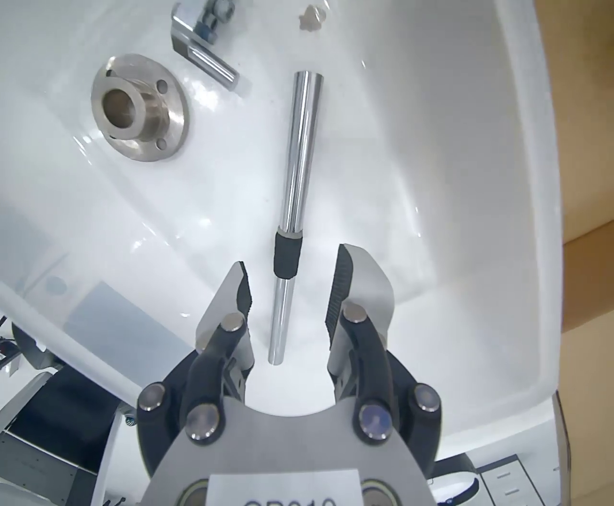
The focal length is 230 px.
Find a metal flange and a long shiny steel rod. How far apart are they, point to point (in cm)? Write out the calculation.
Metal flange: at (139, 106), depth ≈ 12.4 cm
Long shiny steel rod: at (308, 83), depth ≈ 13.1 cm
Gap across the image ≈ 9.5 cm
Depth gap = 13.1 - 12.4 = 0.7 cm
Straight-line distance = √(gap across the image² + depth gap²) = √(9.5² + 0.7²) = 9.5 cm
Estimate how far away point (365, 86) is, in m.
0.133
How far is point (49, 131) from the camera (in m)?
0.143
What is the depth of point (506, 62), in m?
0.126
